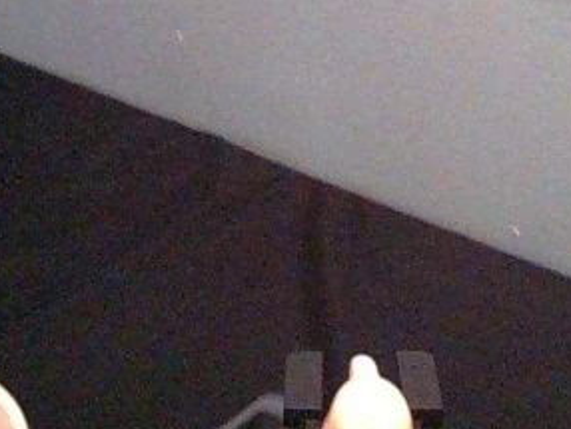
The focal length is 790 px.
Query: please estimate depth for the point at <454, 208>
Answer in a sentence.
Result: The point at <454, 208> lies at roughly 49.6 cm from the camera.
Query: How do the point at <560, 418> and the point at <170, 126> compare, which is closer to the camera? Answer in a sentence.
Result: Between the point at <560, 418> and the point at <170, 126>, the one closer to the camera is the point at <560, 418>.
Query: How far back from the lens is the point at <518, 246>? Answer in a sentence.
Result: The point at <518, 246> has a depth from the camera of 47.6 cm.
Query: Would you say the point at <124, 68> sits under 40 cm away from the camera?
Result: No
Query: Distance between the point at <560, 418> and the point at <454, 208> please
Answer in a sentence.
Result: Taking depth into account, the point at <560, 418> and the point at <454, 208> are 16.0 cm apart.
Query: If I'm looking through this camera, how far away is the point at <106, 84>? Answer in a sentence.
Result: The point at <106, 84> sits 69.6 cm from the camera.
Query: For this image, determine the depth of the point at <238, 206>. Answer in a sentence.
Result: Looking through the camera, the point at <238, 206> is about 52.9 cm away.
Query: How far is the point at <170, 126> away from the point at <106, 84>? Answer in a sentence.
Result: The Euclidean distance from the point at <170, 126> to the point at <106, 84> measures 10.7 cm.
